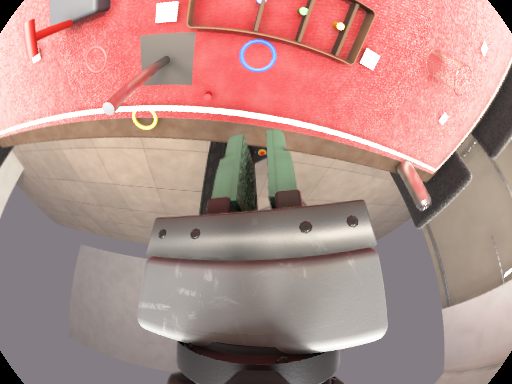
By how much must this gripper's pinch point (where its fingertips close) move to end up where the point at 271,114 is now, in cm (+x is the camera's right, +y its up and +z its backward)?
(2.9, 13.0, -22.0)

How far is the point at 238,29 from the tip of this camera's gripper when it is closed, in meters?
0.23

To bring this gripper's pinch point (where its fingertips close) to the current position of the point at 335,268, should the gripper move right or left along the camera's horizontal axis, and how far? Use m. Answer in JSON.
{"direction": "right", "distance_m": 0.023}

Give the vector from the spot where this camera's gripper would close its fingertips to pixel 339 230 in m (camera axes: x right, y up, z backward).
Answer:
(0.027, -0.042, 0.070)

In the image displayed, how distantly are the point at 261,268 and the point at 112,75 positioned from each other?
41.3 centimetres

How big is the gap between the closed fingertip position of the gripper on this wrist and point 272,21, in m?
0.25

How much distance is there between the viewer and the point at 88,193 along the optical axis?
167.5cm

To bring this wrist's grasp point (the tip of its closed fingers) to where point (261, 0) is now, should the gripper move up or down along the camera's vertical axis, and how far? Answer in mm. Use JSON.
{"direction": "up", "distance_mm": 244}

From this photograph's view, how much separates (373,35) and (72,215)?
13.877 feet

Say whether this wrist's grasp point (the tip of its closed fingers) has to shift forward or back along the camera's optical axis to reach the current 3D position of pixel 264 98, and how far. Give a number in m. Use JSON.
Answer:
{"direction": "forward", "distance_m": 0.189}

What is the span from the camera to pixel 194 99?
30.6 centimetres

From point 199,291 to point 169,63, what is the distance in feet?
1.13

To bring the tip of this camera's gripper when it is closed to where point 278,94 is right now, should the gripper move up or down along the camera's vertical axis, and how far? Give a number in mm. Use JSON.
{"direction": "up", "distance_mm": 158}

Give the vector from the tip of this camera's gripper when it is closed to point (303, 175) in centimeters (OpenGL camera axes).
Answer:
(44.9, 12.8, -155.4)

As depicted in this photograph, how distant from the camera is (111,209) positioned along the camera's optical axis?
2012 mm

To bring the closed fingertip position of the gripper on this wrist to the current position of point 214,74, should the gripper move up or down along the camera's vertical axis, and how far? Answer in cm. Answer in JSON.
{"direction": "up", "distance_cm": 17.9}

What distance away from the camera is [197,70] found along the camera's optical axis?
25.9 centimetres

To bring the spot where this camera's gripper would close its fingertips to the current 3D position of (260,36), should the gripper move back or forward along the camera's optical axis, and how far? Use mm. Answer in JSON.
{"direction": "forward", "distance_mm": 89}

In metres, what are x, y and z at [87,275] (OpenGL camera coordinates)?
(-4.903, -2.430, -3.242)

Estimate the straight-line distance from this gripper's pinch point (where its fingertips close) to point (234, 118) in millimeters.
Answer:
259
